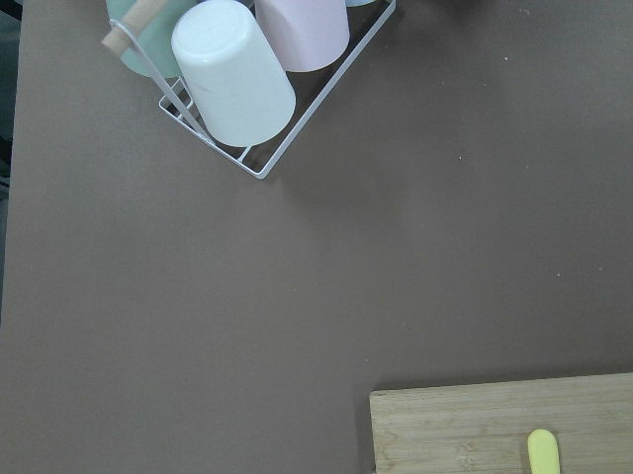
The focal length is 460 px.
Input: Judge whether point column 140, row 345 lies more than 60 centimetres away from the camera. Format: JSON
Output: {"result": false}
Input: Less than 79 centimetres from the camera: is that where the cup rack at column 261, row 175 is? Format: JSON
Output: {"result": true}
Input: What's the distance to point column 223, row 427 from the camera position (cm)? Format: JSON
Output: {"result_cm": 40}
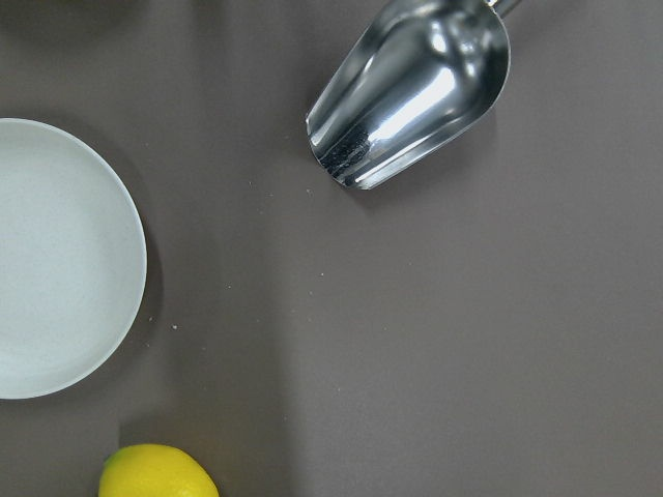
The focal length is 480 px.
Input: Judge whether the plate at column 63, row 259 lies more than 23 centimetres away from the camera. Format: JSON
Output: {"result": true}
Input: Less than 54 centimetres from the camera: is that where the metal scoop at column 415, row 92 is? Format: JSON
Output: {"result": true}
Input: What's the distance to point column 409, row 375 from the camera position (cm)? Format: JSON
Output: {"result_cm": 36}
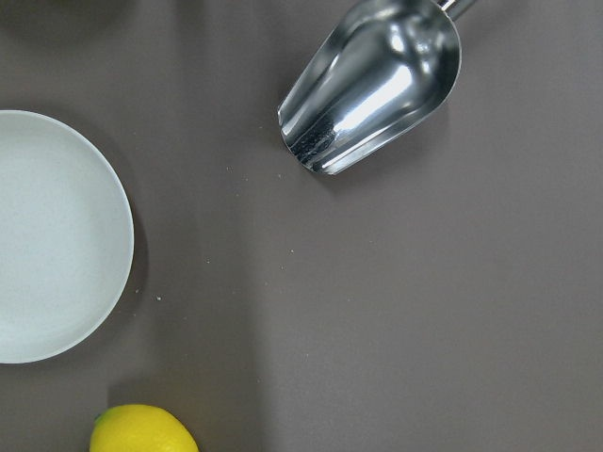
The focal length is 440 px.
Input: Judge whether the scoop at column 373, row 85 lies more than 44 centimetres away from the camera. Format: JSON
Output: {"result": false}
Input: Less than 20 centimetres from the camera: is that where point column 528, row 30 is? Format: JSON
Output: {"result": false}
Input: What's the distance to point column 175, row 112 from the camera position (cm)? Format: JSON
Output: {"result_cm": 36}
